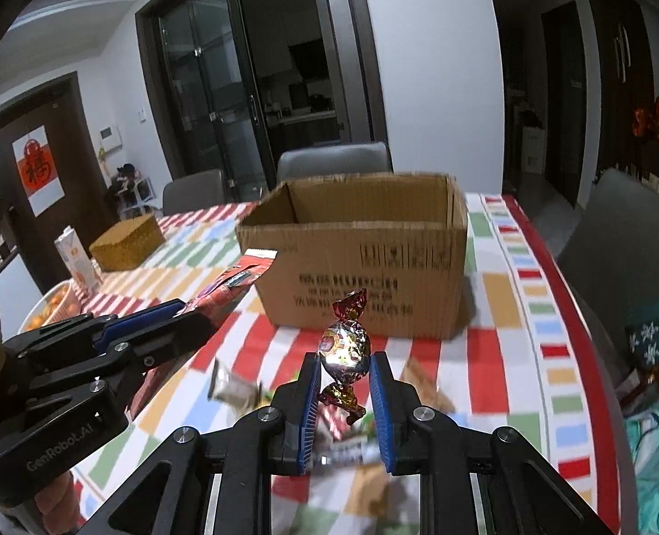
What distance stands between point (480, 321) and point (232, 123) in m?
1.804

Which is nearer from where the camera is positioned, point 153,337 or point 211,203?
point 153,337

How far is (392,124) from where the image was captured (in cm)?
123.0

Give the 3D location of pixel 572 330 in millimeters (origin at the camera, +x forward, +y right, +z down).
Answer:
(252, 306, 75)

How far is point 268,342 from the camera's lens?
1.142 feet

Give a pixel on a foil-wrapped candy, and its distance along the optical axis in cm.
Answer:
(345,346), 11.3 cm

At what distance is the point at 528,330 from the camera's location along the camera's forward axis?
10.83 inches

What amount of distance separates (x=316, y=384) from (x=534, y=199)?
2826 millimetres

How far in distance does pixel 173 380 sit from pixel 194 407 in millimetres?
63

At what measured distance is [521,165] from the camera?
103.57 inches

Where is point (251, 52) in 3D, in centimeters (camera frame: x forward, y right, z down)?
(126.6, -47.6, -127.0)

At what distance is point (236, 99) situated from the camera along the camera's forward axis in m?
1.464

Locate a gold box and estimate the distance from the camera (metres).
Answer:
(127,241), 0.604 metres

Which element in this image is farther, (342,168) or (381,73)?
(381,73)

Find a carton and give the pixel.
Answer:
(77, 254)

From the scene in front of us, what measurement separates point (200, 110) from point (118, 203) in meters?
1.024

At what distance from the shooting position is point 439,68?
98.9 centimetres

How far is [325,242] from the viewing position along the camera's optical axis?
0.255 metres

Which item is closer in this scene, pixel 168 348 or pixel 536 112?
pixel 168 348

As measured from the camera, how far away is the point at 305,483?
195mm
